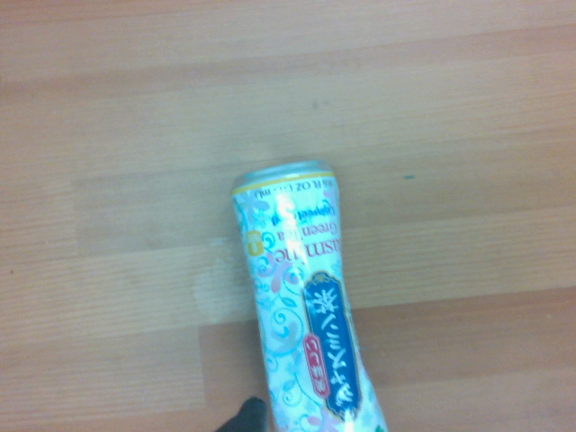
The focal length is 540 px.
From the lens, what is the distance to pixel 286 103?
0.296 m

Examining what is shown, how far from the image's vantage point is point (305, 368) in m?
0.238

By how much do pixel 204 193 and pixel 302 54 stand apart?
0.093 m

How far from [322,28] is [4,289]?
0.217 metres

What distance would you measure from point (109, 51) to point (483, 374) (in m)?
0.262

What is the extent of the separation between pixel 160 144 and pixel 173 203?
0.033 metres

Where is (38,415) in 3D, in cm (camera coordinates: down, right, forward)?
(10.4, -12.8, 28.0)

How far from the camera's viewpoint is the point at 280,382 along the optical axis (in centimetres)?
24.3

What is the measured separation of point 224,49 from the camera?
0.296 metres

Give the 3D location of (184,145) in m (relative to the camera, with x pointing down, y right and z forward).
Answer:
(-0.035, -0.056, 0.293)

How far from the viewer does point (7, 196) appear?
28.8 cm

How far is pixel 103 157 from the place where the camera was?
0.955 ft

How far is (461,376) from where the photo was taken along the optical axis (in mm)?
289

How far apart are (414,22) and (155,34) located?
0.461 ft

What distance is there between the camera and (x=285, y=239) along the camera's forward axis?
0.239m

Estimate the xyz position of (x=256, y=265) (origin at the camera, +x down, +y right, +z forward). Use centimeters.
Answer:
(2.4, -1.5, 24.5)

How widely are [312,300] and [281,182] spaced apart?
0.054 meters

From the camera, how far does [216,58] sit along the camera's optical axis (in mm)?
296
